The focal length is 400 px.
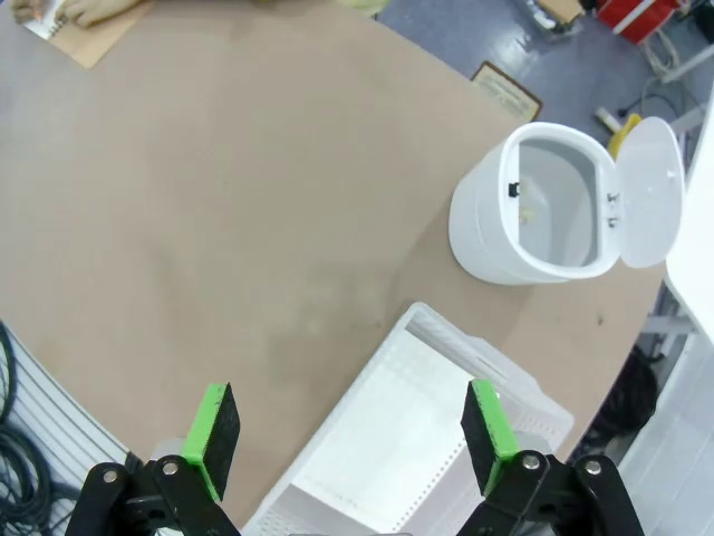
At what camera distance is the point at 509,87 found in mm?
1221

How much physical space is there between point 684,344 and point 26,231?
2.18 metres

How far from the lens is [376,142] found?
43.1 centimetres

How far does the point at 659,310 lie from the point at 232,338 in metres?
1.72

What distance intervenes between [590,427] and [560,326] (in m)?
1.18

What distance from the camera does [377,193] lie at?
0.43 m

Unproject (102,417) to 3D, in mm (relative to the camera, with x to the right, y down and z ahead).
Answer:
(-298, 162, 389)

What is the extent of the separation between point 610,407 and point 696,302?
1.01m

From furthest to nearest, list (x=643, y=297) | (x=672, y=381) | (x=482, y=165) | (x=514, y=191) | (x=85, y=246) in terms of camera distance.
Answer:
(x=672, y=381), (x=643, y=297), (x=85, y=246), (x=482, y=165), (x=514, y=191)

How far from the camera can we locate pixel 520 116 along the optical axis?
1.24 meters

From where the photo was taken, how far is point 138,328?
1.312ft

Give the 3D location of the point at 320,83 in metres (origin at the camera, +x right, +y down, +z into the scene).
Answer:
(-0.042, -0.225, 0.430)

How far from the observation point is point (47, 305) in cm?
39.1

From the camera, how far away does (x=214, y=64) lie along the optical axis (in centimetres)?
42.2

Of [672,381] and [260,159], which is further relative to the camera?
[672,381]

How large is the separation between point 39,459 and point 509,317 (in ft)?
2.54

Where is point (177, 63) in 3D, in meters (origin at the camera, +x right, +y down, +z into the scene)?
(-0.222, -0.266, 0.418)

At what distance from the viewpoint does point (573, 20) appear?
136.4 centimetres

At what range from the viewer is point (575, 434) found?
432 mm

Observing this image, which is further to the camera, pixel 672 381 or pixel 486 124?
pixel 672 381

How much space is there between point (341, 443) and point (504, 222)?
0.28 meters

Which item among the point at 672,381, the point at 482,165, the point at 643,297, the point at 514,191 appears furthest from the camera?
the point at 672,381
